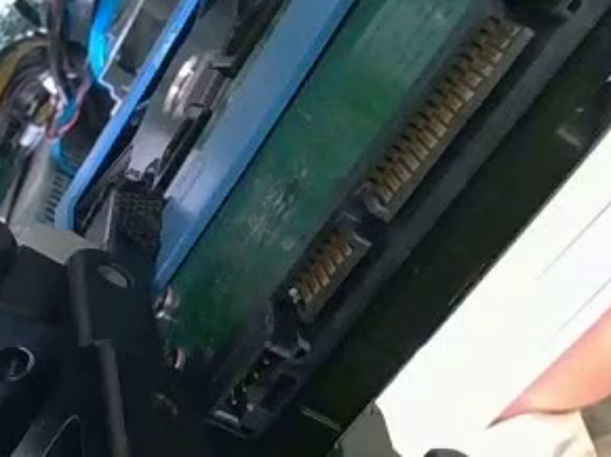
Along the camera's viewing axis, the spot at pixel (x=466, y=154) is 101 mm out.
The z-distance from the camera to the spot at pixel (x=28, y=220) is 312 mm.
The estimated depth of the spot at pixel (x=213, y=201) from the camera is 130 mm.
In this image, the depth of the spot at pixel (x=439, y=268) is roughly 105 mm.
Seen from the camera, the spot at pixel (x=472, y=399) lies at a depth of 582 mm.
The picture puts the spot at pixel (x=298, y=268) at a depth of 111 mm.
The estimated depth of the spot at pixel (x=325, y=97) from the camera is 120 mm.
